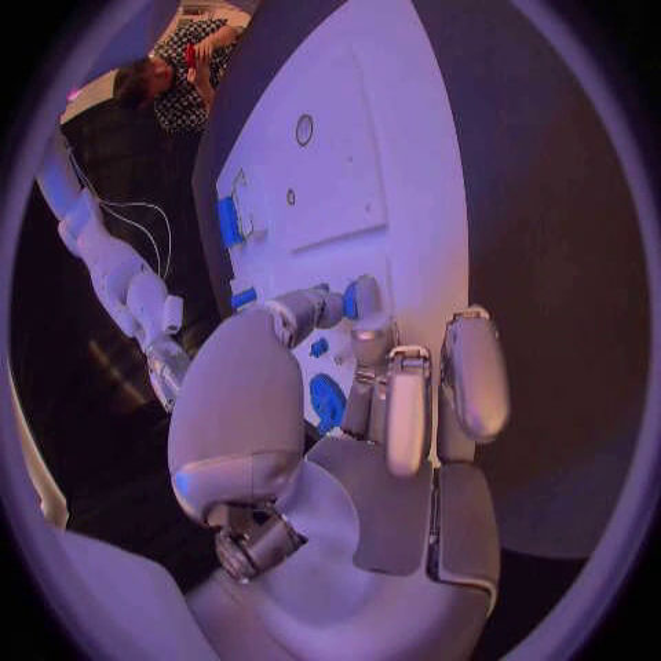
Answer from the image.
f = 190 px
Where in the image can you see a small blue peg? (351, 300)
